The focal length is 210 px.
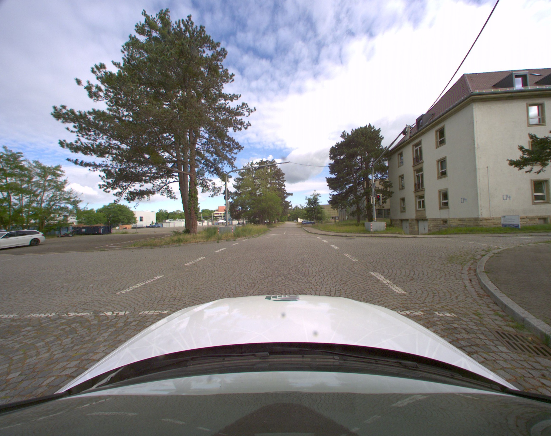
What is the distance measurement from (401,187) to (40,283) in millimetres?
37197

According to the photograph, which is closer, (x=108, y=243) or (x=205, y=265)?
(x=205, y=265)

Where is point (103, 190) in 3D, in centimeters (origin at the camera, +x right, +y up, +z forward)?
(-1584, 235, 1853)

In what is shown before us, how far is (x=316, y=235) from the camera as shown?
2071 centimetres

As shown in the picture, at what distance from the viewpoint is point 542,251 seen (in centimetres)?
744

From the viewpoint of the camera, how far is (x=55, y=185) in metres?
28.8

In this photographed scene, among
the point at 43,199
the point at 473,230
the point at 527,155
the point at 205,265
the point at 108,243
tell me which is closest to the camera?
the point at 205,265

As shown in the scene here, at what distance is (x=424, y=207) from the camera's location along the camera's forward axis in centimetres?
2866

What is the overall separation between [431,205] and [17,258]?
36054 millimetres

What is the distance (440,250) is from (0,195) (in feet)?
135

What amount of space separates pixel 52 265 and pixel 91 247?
8401 millimetres

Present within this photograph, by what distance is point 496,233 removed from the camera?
1511 cm

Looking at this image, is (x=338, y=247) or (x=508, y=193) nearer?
(x=338, y=247)

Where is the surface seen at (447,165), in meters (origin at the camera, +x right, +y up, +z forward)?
(18.16, 5.48, 22.25)

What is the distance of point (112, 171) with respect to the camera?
15.5 meters

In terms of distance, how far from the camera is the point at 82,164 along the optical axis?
45.9ft

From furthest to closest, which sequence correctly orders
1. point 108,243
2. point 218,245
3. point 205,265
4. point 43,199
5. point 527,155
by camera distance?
point 43,199, point 108,243, point 218,245, point 527,155, point 205,265

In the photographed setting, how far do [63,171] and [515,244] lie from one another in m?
46.5

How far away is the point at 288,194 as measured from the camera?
61.3m

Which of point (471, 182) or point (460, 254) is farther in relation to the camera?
point (471, 182)

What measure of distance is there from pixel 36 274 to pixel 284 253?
8.88 metres

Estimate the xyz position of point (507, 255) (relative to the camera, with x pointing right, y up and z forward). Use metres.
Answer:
(7.80, -1.30, 7.04)

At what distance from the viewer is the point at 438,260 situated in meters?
7.09
